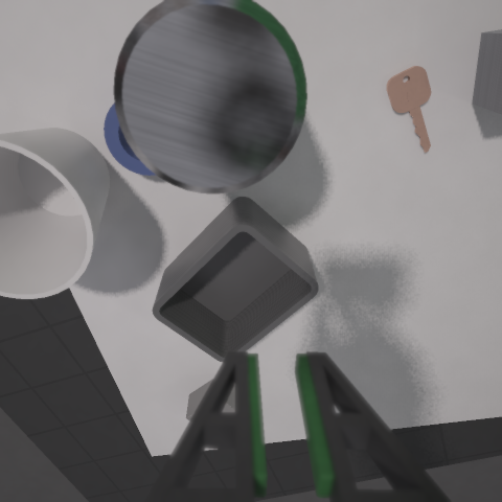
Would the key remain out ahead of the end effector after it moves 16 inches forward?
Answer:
No.
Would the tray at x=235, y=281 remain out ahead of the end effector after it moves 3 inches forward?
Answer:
Yes.
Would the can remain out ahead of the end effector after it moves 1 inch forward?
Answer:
Yes.
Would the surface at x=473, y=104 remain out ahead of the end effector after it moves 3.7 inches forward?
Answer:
Yes.
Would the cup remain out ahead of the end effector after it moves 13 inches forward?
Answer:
No.
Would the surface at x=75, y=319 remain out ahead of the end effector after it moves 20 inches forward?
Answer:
No.
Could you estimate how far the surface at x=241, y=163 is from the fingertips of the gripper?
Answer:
Around 3.0 inches.
